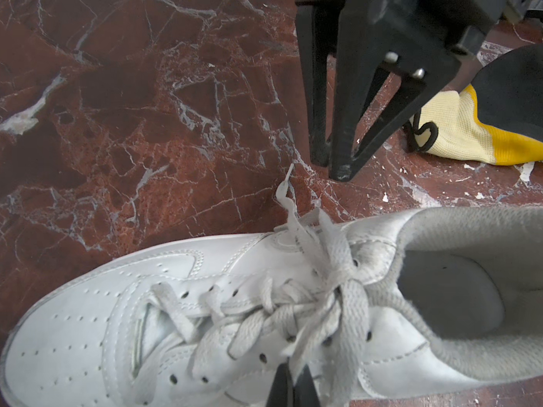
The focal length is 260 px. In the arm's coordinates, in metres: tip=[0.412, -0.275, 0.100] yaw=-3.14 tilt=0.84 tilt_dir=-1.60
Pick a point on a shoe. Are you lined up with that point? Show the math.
Shoe: at (117, 344)
Going straight down, the gripper lands at: (287, 362)
Error right in the picture ~ -0.075 m
Error up in the picture ~ 0.011 m
Picture right, in the arm's axes = (cos(yaw), sin(yaw)) = (cos(-3.14), sin(-3.14)) = (-1.000, -0.002)
Picture up, in the arm's axes = (-sin(yaw), cos(yaw)) = (0.002, -1.000)
Move = error right * picture right + error up * picture up = -0.075 * (-1.000, -0.002) + 0.011 * (0.002, -1.000) = (0.075, -0.011) m
New position = tip + move = (0.412, -0.275) + (0.075, -0.011) = (0.487, -0.286) m
Length of the move = sqrt(0.075**2 + (-0.011)**2) = 0.076 m
Lined up (within 0.02 m)? 0.076 >= 0.02, so no
